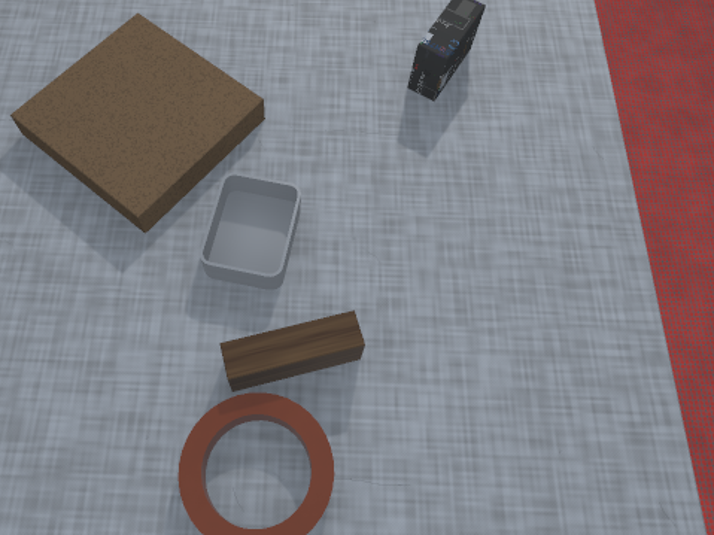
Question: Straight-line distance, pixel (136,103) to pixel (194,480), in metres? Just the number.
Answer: 0.321

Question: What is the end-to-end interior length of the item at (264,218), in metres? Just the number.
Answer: 0.081

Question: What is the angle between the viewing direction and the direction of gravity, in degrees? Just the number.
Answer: 25

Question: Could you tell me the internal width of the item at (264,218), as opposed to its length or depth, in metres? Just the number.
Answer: 0.062

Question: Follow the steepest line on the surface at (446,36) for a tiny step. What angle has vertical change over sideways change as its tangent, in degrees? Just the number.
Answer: 0

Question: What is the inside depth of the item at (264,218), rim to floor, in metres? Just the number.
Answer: 0.025

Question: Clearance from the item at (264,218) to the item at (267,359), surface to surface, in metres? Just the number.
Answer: 0.046

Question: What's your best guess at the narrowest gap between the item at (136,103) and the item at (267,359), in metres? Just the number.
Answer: 0.130

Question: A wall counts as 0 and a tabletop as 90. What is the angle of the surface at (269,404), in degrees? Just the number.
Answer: 90

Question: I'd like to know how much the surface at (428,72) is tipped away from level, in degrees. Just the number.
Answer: 90

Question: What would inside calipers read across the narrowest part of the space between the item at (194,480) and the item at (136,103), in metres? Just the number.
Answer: 0.164

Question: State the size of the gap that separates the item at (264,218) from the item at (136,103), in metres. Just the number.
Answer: 0.026

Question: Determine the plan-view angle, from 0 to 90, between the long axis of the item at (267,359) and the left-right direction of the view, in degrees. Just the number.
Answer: 17

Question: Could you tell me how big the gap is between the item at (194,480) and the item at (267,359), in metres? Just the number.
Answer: 0.009

